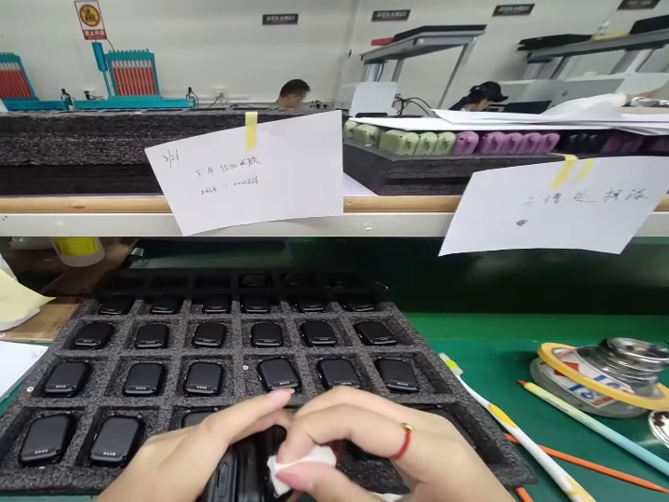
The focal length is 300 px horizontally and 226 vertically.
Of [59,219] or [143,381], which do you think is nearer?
[59,219]

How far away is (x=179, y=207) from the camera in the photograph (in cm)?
22.1

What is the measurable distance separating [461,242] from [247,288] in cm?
26.8

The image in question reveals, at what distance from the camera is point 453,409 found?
1.051 feet

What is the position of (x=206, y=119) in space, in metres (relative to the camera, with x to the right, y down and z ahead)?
(-0.087, -0.122, 0.200)

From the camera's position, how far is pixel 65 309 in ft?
1.065

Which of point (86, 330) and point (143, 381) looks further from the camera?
point (86, 330)

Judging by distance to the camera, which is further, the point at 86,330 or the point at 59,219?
the point at 86,330

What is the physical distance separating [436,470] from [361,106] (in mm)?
2638

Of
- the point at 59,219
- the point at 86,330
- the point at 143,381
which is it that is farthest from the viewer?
the point at 86,330

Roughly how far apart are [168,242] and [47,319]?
0.354 m

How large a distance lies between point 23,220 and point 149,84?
2.886m

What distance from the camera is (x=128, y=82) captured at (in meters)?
2.127

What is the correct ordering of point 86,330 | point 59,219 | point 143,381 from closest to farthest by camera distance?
point 59,219
point 143,381
point 86,330

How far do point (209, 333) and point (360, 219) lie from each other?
23.8 centimetres

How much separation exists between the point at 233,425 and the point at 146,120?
25.8cm

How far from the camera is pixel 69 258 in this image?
39.4 cm

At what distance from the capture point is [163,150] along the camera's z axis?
0.622 feet

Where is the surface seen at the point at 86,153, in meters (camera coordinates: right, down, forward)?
(-0.177, -0.099, 0.182)

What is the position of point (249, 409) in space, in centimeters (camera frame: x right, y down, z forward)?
(-4.3, 11.3, 14.8)

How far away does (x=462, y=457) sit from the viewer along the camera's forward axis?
141 millimetres

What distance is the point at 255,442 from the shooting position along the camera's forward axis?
6.06 inches

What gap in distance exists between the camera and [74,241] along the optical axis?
392 mm
